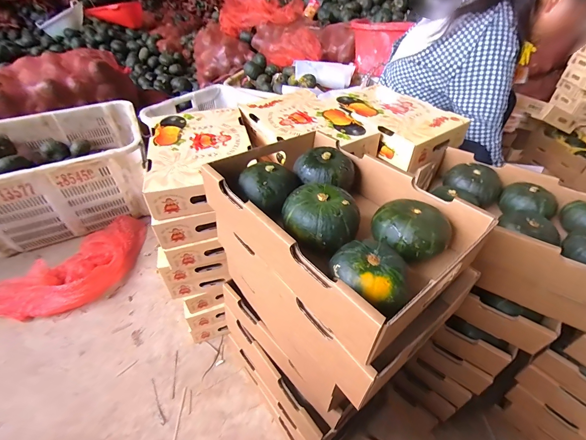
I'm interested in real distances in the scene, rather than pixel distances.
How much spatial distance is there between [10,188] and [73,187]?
152 mm

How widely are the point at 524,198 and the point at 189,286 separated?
71.5 cm

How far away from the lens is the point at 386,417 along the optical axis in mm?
725

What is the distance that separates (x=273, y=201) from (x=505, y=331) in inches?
17.08

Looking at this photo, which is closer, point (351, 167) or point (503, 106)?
point (351, 167)

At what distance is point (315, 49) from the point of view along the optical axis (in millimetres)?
1598

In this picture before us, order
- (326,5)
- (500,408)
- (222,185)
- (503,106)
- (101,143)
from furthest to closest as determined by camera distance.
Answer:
(326,5) > (101,143) > (503,106) > (500,408) > (222,185)

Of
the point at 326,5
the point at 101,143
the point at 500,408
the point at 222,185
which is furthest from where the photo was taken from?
the point at 326,5

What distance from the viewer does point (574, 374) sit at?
54.6 centimetres

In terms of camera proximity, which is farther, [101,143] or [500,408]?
[101,143]

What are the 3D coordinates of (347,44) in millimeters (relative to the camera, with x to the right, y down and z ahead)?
(296, -957, 1584)

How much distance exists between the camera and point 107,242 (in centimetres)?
106.1

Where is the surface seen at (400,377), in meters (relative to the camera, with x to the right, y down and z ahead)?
(0.244, 0.356, 0.690)

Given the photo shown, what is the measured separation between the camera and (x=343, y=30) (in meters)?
1.571

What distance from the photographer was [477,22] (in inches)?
32.29

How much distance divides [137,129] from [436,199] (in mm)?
1082

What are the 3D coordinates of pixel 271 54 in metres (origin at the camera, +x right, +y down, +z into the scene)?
(-0.129, -0.983, 1.720)

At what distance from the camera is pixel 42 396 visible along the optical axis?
74.5cm

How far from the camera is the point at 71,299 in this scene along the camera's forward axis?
0.894 meters

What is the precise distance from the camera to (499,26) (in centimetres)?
80.6

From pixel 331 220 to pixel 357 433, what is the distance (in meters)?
0.657

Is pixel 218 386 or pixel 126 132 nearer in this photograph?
pixel 218 386

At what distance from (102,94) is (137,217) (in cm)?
66.7
